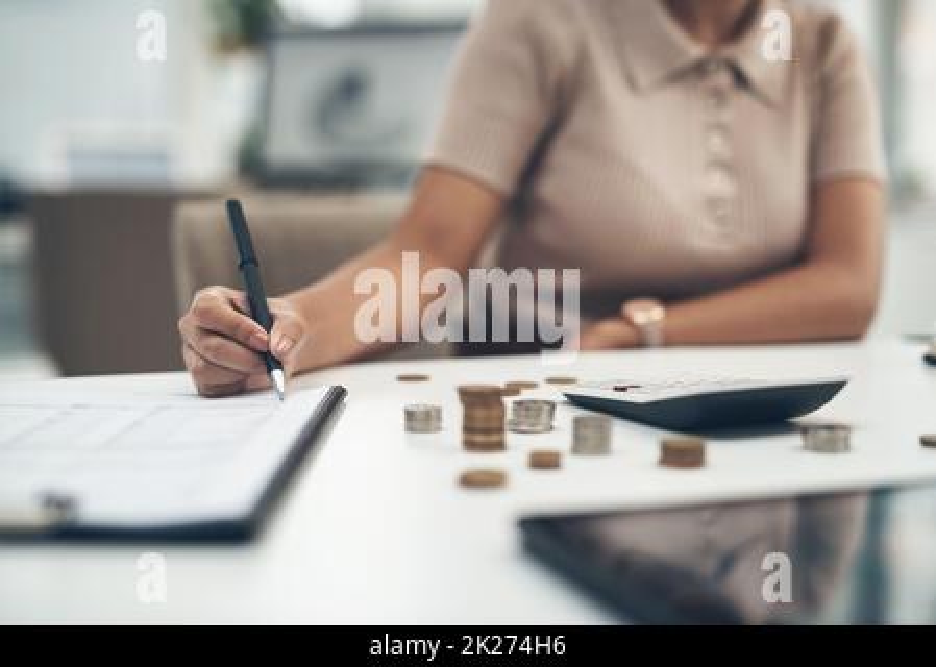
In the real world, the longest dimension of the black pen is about 0.5 ft.
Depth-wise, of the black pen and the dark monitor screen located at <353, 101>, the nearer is the black pen.
